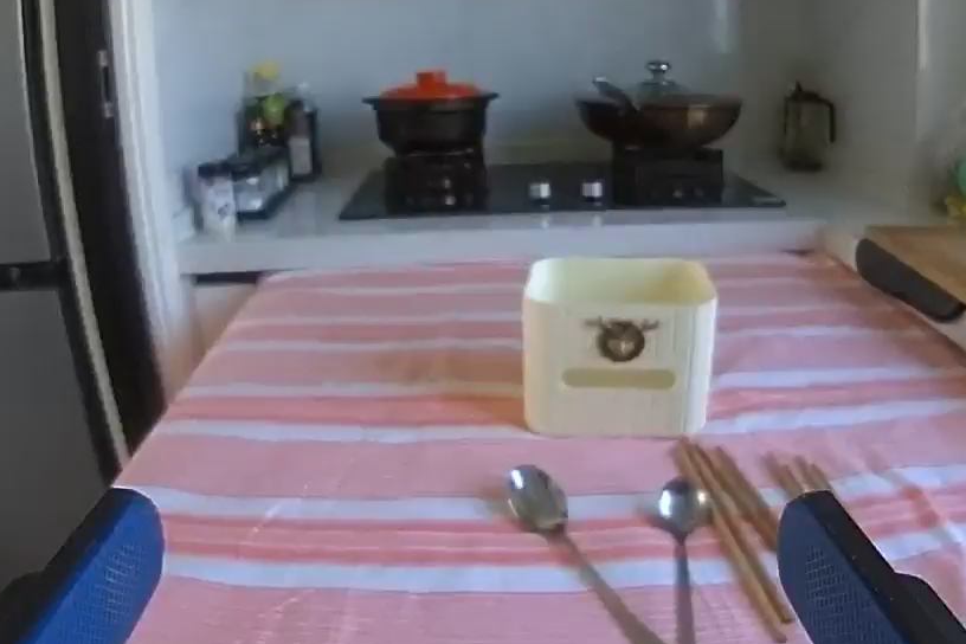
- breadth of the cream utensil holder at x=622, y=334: 16.0 centimeters
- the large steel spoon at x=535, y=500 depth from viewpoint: 51.6 centimeters
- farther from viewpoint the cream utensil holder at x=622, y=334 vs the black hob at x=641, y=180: the black hob
